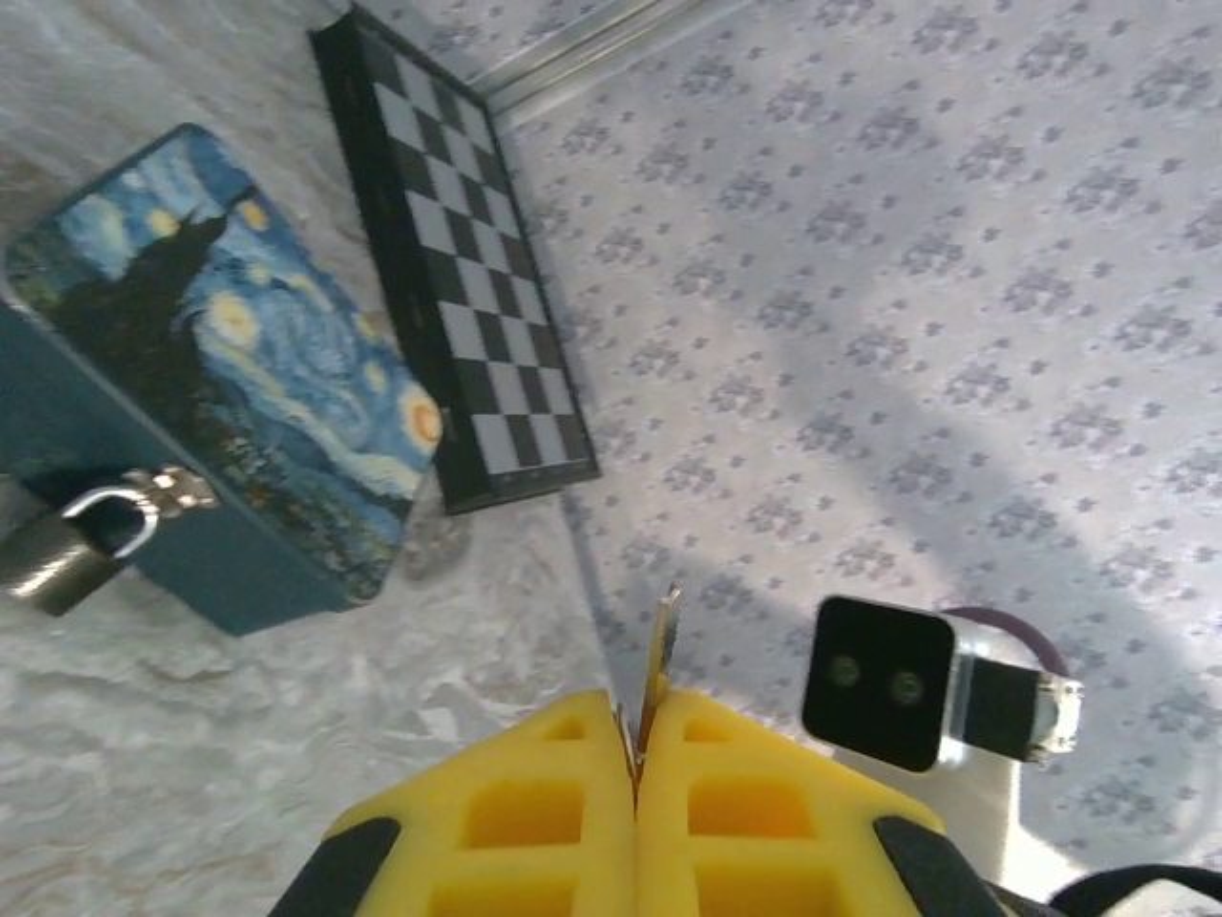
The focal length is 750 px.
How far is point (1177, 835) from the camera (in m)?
0.574
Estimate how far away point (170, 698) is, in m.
0.296
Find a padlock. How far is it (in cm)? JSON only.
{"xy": [52, 564], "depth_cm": 25.2}
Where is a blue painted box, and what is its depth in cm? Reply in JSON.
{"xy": [176, 333], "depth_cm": 26.0}
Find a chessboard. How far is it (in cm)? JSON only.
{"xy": [417, 134], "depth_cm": 53.6}
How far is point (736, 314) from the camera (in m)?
0.691
